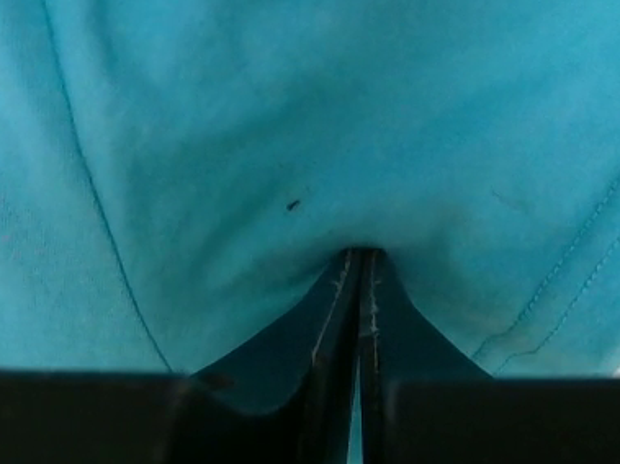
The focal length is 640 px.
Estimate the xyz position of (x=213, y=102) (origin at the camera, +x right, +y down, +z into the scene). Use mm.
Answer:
(-20, -27, 136)

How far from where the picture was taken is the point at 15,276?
159 millimetres

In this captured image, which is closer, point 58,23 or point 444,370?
point 444,370

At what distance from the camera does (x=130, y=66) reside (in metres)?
0.136

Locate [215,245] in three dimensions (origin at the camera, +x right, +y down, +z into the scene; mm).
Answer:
(-21, 3, 150)

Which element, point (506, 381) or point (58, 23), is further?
point (58, 23)

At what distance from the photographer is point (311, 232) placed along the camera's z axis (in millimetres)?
144

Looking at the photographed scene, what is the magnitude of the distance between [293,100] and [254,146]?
0.044ft

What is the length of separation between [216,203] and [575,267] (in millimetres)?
81

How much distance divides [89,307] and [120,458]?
13.3cm

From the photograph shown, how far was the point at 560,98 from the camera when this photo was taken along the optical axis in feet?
0.414

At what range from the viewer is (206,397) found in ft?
0.119

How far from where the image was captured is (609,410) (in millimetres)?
33

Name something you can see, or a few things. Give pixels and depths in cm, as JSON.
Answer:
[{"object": "cloth", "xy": [357, 5], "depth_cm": 12.6}]

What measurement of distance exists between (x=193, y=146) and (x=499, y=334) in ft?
0.265

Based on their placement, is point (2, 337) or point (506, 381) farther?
point (2, 337)

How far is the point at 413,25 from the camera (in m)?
0.126

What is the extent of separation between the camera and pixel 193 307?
0.157 m
